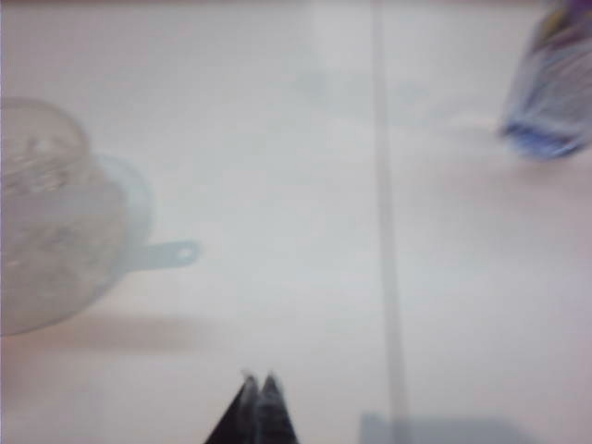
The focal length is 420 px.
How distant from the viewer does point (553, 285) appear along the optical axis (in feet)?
0.899

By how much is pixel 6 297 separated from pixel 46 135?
0.370 feet

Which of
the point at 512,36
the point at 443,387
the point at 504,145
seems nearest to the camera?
the point at 443,387

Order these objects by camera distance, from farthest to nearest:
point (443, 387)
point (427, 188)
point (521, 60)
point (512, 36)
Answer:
point (512, 36)
point (521, 60)
point (427, 188)
point (443, 387)

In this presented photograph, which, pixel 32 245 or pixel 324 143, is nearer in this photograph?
pixel 32 245

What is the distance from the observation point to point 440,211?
31.5cm

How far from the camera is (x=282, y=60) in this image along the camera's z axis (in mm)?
443

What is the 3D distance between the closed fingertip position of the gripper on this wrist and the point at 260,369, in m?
0.168

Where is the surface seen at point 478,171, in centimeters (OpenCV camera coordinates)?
(14.1, -3.9, 33.7)

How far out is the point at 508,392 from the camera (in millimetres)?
237

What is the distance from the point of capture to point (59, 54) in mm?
470

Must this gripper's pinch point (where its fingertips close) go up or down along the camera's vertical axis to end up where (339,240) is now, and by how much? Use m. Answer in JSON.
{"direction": "up", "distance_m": 0.022}

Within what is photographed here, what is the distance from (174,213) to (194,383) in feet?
0.438

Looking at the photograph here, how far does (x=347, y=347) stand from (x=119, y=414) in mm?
138

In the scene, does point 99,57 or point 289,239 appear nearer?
point 289,239

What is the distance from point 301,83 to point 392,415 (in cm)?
31.0

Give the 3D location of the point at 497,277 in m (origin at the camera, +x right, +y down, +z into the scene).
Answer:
(0.130, 0.038, 0.280)

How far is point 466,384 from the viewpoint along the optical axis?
9.49 inches

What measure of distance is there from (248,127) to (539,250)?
255mm

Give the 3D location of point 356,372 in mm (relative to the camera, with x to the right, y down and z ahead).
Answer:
(33, 90, 249)

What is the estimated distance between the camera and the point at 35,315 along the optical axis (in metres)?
0.275

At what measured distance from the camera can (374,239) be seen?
304 millimetres

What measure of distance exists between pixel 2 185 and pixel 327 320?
0.239 meters

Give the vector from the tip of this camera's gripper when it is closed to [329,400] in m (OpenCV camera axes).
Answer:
(0.025, 0.065, 0.146)

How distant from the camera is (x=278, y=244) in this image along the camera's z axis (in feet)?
1.005

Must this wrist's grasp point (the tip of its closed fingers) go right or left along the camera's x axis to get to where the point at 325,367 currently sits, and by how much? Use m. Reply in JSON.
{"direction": "right", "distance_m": 0.023}

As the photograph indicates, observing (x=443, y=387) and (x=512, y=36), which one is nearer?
(x=443, y=387)
